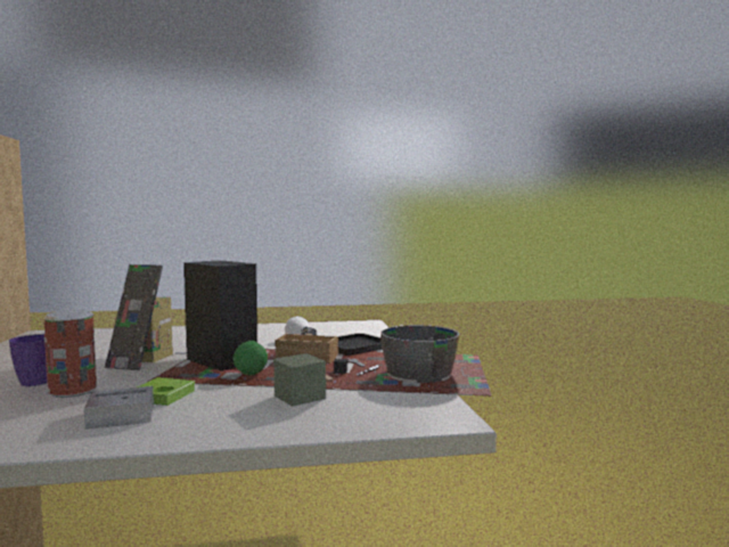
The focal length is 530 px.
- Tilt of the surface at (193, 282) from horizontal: 90 degrees
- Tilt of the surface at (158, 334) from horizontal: 90 degrees
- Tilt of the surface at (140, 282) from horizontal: 66 degrees
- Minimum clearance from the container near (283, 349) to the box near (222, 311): 3.3 centimeters
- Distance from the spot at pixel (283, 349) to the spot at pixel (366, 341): 21.6 centimeters
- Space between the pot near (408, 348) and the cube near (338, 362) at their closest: 6.3 centimeters
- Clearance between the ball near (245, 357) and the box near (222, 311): 2.4 centimeters
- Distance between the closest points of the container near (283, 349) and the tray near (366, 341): 1.2 centimeters
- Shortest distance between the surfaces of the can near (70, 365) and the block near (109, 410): 7.8 centimeters
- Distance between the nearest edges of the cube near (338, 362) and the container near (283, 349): 4.7 centimeters
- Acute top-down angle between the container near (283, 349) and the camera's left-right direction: 12 degrees
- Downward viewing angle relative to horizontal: 6 degrees
